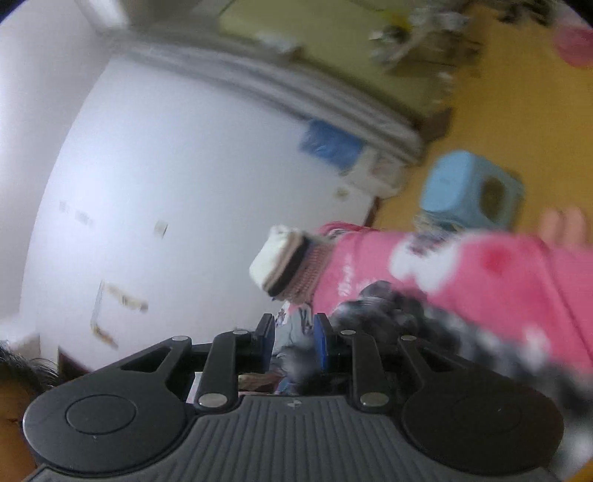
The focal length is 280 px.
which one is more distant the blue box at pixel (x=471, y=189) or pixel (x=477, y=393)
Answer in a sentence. Of the blue box at pixel (x=471, y=189) and pixel (x=477, y=393), the one with the larger depth is the blue box at pixel (x=471, y=189).
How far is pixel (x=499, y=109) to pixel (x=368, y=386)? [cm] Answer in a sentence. The distance separating pixel (x=499, y=109) and pixel (x=368, y=386) is roughly 148.5 cm.
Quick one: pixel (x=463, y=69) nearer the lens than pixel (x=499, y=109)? No
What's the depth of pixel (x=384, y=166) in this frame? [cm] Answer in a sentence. The distance between the lens and pixel (x=384, y=166) is 171.8 cm.
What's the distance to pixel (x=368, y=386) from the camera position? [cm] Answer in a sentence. The camera is separated from pixel (x=368, y=386) by 6.1 cm.
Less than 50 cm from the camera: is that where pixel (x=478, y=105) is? No
